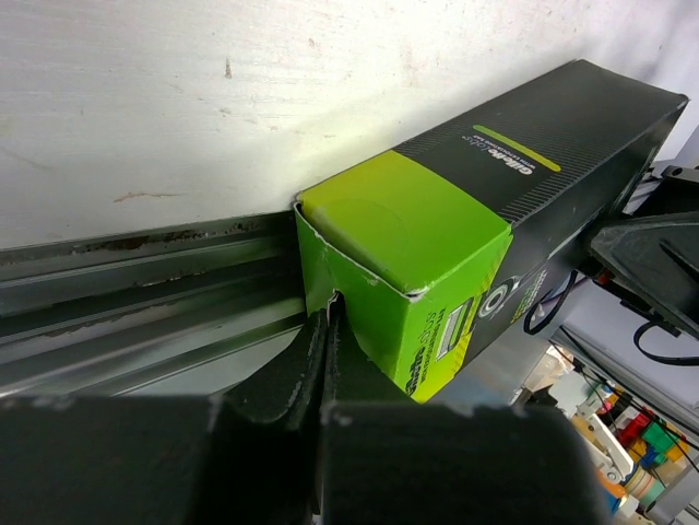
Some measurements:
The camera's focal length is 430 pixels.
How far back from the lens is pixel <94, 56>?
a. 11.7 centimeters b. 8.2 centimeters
b. 8.2 centimeters
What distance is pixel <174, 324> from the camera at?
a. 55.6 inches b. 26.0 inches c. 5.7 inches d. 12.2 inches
c. 5.7 inches
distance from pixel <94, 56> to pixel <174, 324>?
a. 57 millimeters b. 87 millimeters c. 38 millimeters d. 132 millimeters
b. 87 millimeters
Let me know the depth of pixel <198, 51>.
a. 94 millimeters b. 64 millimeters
a. 94 millimeters
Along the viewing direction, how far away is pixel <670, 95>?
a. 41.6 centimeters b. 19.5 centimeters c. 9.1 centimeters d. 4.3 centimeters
b. 19.5 centimeters
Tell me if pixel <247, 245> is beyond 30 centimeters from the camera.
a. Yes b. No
b. No
